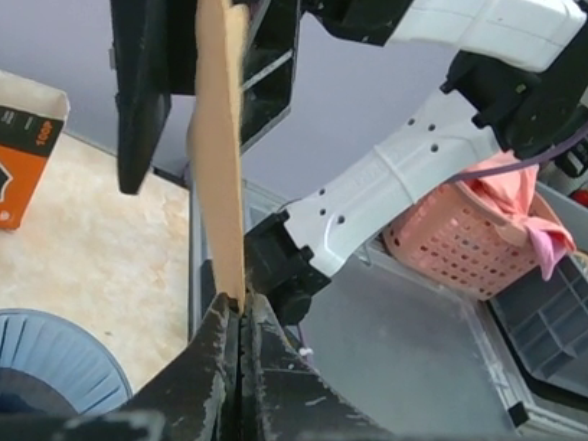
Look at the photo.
point 228,192 camera distance (centimeters):
14.2
excess range of point 464,395 relative to point 412,153 (centimeters):
32.7
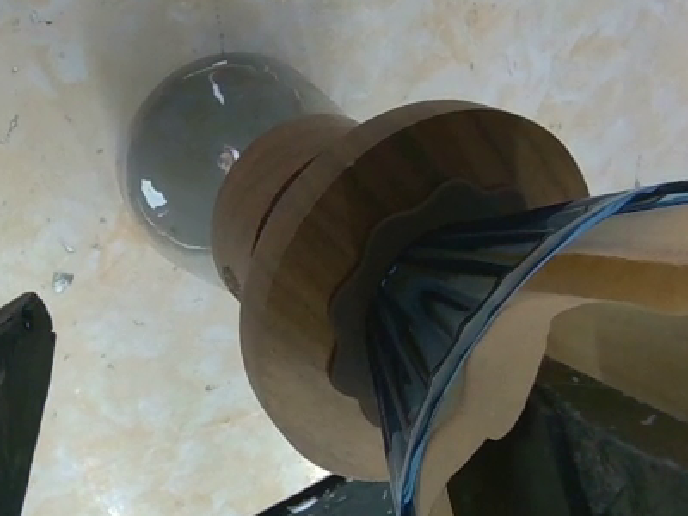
point 377,129 camera distance (centimeters):
16.9
excess range of point 250,448 relative to point 611,234 (centimeters):
24.6
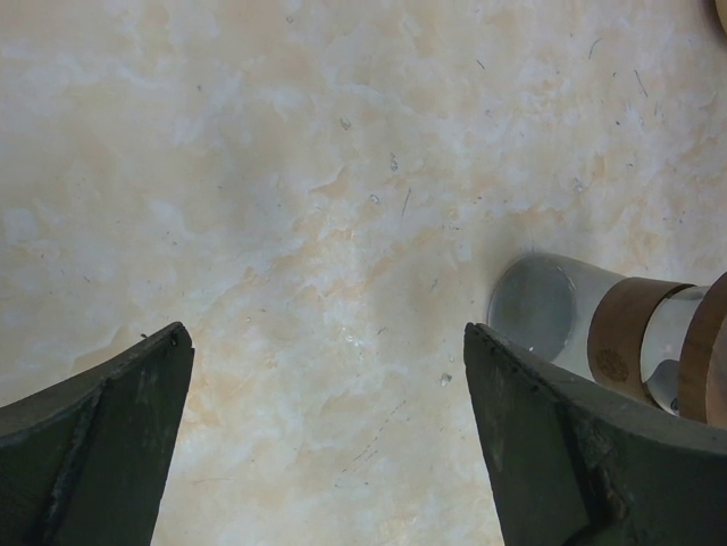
point 32,172 camera distance (centimeters):
21.5
excess range of point 184,112 relative to point 506,346 (centimeters):
12.0
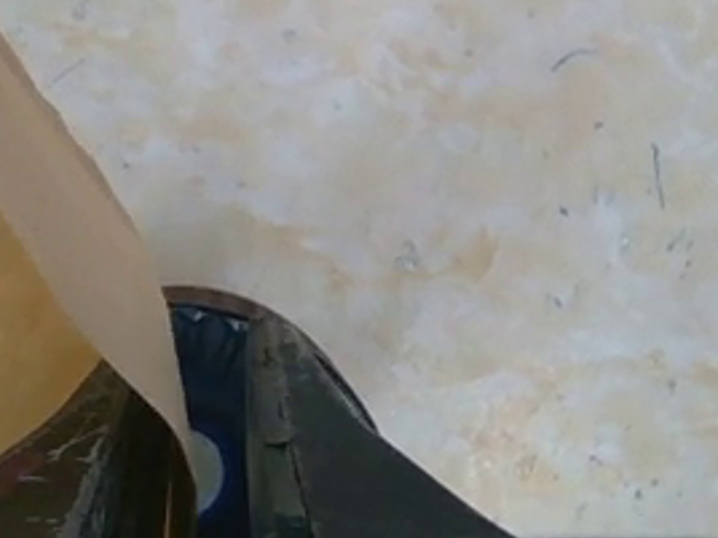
point 301,448 camera distance (centimeters):
10.0
